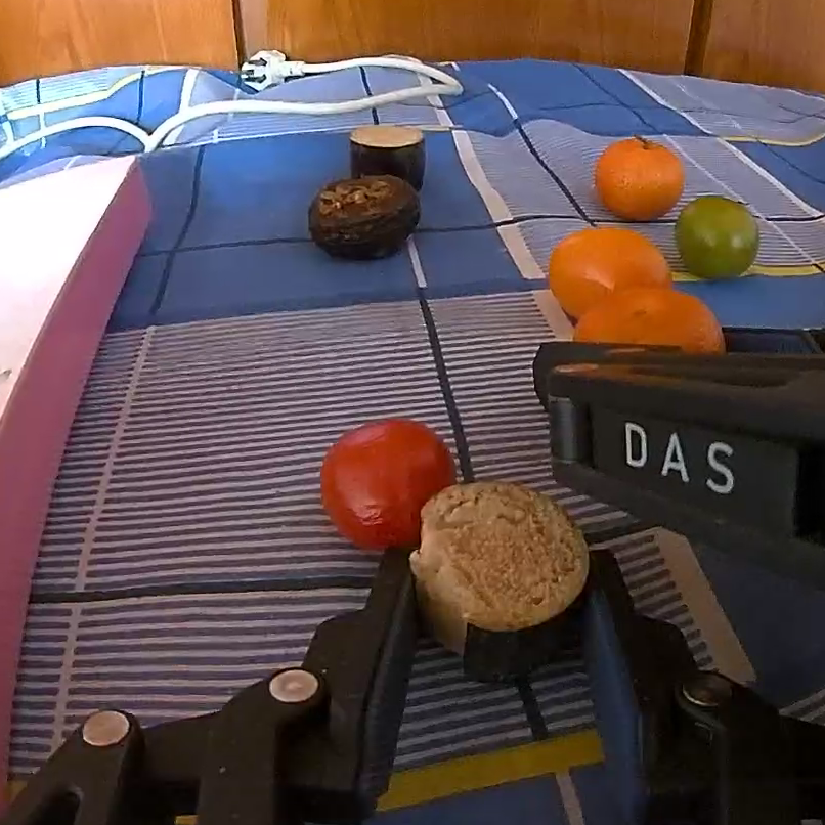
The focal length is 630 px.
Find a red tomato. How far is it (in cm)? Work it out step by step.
Position in the image: (384, 468)
Endpoints: (348, 537), (418, 422)
Apparent size = √((418 − 348)² + (537 − 422)²) = 135 px
True size ≈ 2.8 cm
Distance from the camera = focal length × true size / apparent size = 630 × 2.8 / 135 = 13.1 cm
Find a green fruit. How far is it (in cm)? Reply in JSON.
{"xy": [713, 227], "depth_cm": 22.0}
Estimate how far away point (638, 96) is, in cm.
41.0
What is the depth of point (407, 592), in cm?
10.2
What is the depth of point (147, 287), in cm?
20.8
